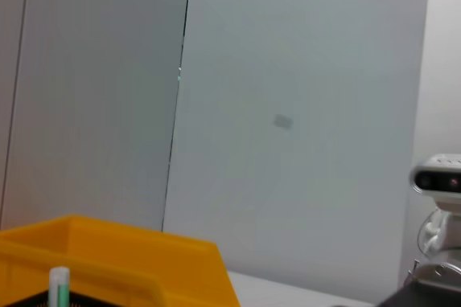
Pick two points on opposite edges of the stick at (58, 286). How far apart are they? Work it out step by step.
Real size ~ 1.4 cm
Opposite edges: (49, 286), (69, 286)
Size in the image = 69 - 49 = 20 px
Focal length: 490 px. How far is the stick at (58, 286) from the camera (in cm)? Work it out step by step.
Depth = focal length * real size / size in the image = 490 * 1.4 / 20 = 34.3 cm
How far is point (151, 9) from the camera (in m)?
0.77
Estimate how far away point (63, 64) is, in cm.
58.7
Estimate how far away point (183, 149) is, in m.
0.89
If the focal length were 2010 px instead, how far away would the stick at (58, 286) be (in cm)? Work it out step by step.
Depth = focal length * real size / size in the image = 2010 * 1.4 / 20 = 140.7 cm
